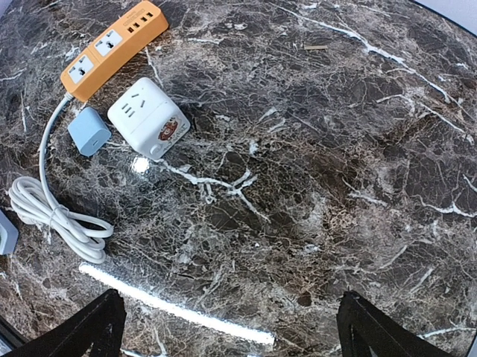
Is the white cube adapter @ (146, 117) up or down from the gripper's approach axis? Up
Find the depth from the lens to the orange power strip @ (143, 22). About 27 cm
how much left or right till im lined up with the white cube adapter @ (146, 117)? Left by 8 cm
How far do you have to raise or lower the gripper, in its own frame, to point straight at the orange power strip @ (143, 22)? Up by 15 cm
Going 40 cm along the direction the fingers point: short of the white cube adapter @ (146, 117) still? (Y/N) N
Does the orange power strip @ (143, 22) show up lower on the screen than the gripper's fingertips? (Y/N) N
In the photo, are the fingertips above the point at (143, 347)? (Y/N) Y
